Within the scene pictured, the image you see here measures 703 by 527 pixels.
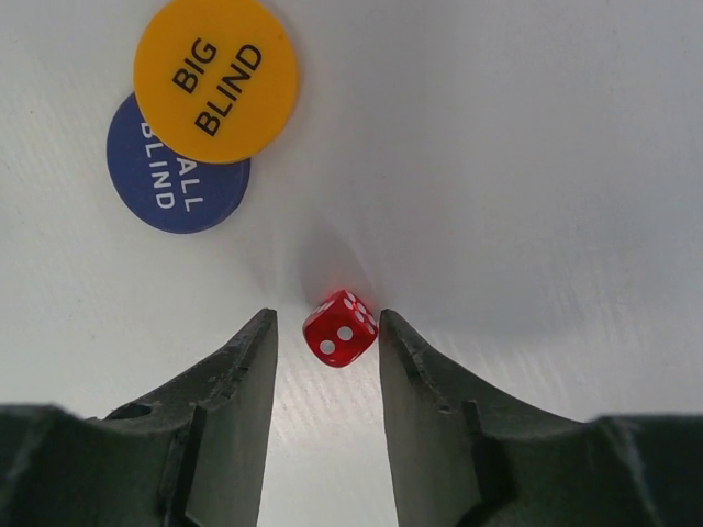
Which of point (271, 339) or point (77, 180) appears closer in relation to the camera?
point (271, 339)

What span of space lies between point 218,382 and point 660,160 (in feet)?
0.42

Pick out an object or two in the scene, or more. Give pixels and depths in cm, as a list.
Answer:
- BIG BLIND token (215, 79): 13.5 cm
- blue token (171, 186): 14.9 cm
- red die (341, 328): 13.9 cm

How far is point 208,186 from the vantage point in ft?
0.48

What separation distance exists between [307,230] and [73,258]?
0.288 ft

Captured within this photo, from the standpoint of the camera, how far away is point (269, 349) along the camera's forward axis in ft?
0.41

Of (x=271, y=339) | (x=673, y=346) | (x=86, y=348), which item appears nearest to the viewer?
(x=271, y=339)

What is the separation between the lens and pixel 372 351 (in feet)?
0.52

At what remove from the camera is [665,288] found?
141mm

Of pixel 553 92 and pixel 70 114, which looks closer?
pixel 553 92

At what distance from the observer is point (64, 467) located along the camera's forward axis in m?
0.03

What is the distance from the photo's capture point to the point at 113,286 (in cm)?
16.6

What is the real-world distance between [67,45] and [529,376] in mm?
181

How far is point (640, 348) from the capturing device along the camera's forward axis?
0.482 ft

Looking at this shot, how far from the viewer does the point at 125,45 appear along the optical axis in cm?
14.3

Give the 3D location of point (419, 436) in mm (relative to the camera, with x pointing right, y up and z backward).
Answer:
(11, -30, -81)

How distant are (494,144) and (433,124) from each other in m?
0.02

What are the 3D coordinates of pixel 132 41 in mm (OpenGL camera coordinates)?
(-68, 69, -142)
